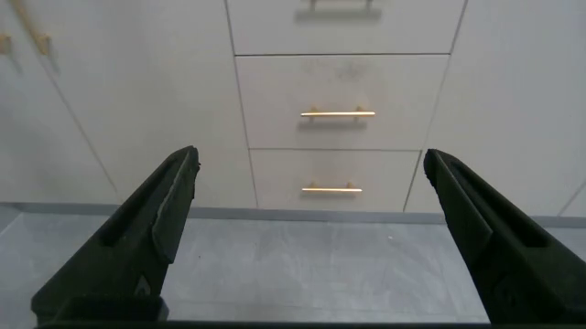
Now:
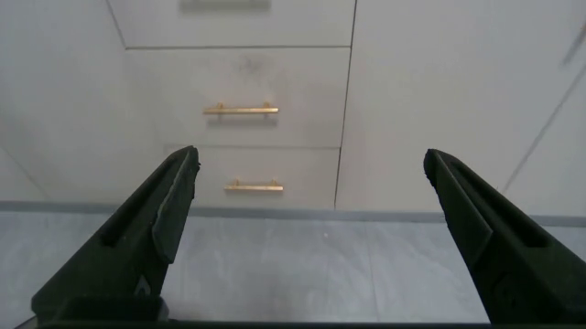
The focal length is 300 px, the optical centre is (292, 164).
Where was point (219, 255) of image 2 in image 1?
[291, 257]
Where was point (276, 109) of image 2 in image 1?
[371, 112]
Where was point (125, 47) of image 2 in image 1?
[234, 55]
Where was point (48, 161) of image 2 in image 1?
[131, 163]
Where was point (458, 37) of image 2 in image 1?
[554, 45]
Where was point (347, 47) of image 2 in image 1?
[447, 54]
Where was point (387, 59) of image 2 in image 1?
[482, 67]
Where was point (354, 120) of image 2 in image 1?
[439, 124]
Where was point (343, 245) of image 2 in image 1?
[411, 247]
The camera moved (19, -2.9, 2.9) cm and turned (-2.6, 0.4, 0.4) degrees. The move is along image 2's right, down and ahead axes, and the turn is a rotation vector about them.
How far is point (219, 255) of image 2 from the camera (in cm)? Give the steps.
In image 1: (291, 257)
Lens distortion: small
Without the rotation = (291, 257) rotated by (2.6, -0.4, -0.4) degrees = (290, 242)
Shift in x = 290 - 219 = 71 px
Pixels from centre = 290 - 292 = -2 px
Depth = (focal length * move right - pixels from centre * move ahead) / shift = (300 * 19 - (-2) * 2.9) / 71 = (5700 - (-5.8)) / 71 = 5705.8 / 71 = 80.4 cm
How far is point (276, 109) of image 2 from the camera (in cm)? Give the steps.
In image 1: (371, 112)
Lens distortion: small
Without the rotation = (371, 112) rotated by (2.6, -0.4, -0.4) degrees = (369, 97)
Shift in x = 369 - 276 = 93 px
Pixels from centre = 369 - 292 = 77 px
Depth = (focal length * move right - pixels from centre * move ahead) / shift = (300 * 19 - 77 * 2.9) / 93 = (5700 - 223.3) / 93 = 5476.7 / 93 = 58.9 cm
